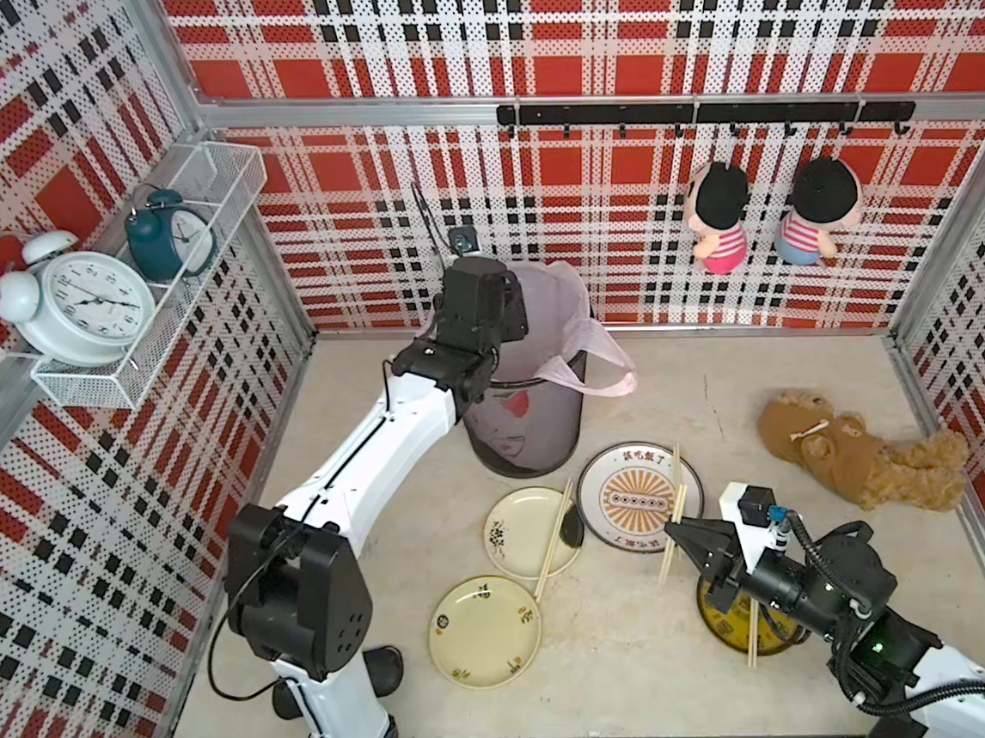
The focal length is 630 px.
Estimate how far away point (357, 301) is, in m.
1.234
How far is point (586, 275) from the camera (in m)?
1.209
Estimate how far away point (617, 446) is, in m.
1.037
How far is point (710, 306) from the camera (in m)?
1.274
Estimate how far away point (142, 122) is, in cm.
82.5
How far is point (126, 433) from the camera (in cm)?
79.2
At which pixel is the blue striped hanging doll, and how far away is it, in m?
(827, 194), 0.934 m
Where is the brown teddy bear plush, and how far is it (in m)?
(804, 428), 0.966 m
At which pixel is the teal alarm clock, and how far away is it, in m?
(165, 238), 0.722 m
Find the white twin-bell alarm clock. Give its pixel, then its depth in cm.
(97, 306), 64.6 cm
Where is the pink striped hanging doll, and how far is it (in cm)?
(718, 192), 96.7 cm
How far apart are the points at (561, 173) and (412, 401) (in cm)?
59.1
